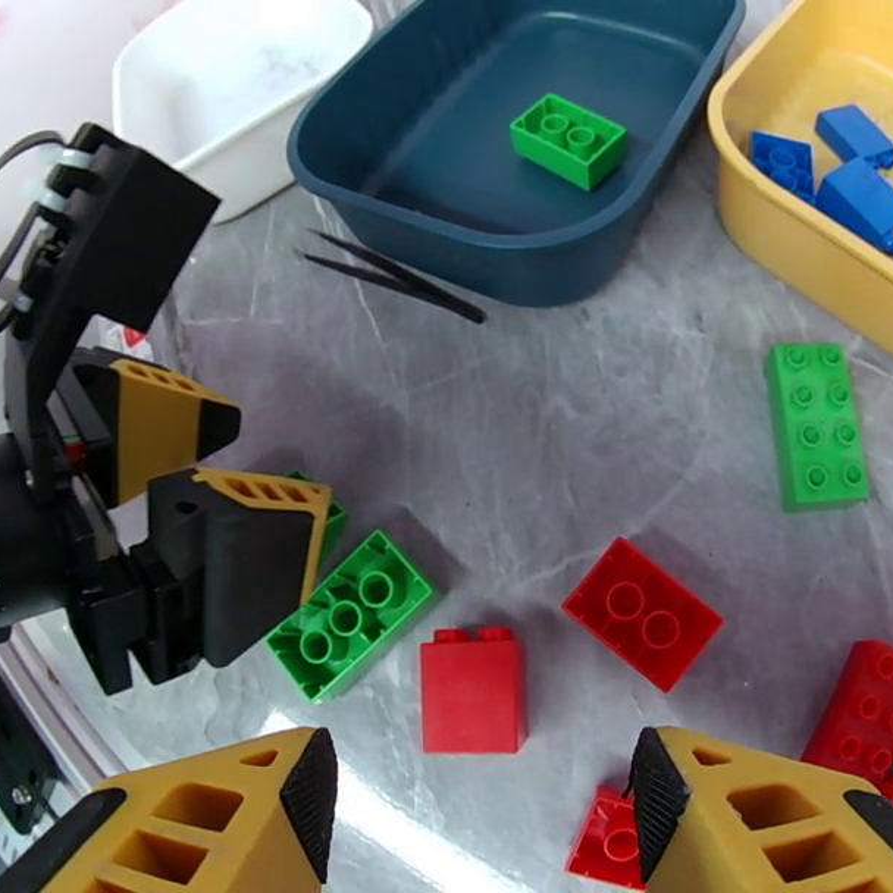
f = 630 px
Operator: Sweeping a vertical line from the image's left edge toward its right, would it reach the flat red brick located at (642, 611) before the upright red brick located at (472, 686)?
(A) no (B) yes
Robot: (A)
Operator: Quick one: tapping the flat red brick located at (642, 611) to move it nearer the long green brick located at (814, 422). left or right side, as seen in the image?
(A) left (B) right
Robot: (A)
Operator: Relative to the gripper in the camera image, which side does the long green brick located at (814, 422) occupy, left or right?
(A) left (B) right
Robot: (B)
